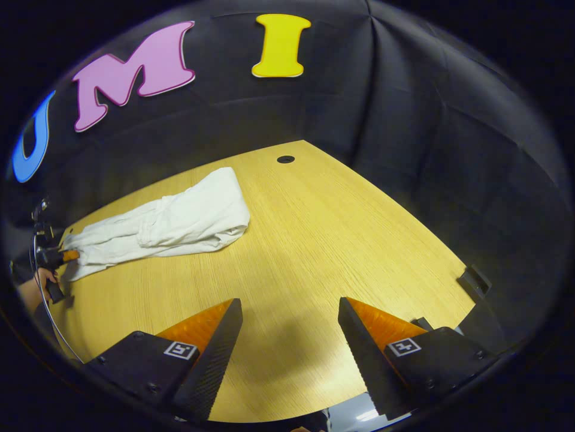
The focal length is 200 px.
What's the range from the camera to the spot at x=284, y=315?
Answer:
The camera is 0.248 meters from the spot at x=284, y=315.
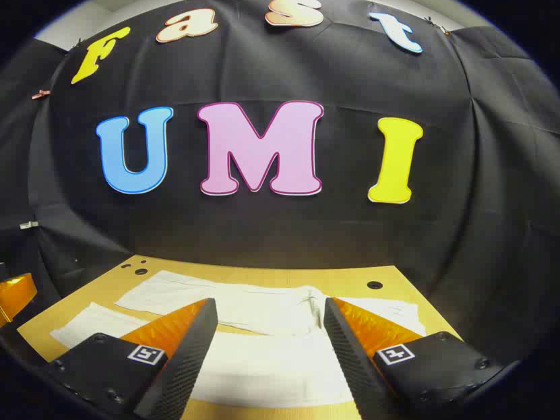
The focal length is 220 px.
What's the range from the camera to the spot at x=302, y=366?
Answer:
The camera is 0.310 meters from the spot at x=302, y=366.
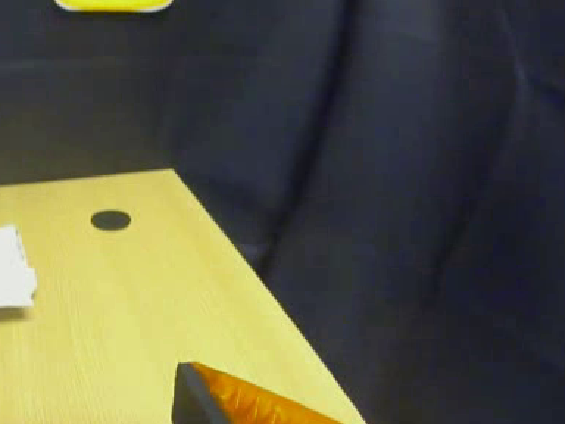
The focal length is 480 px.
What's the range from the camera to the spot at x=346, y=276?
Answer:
The camera is 0.819 meters from the spot at x=346, y=276.
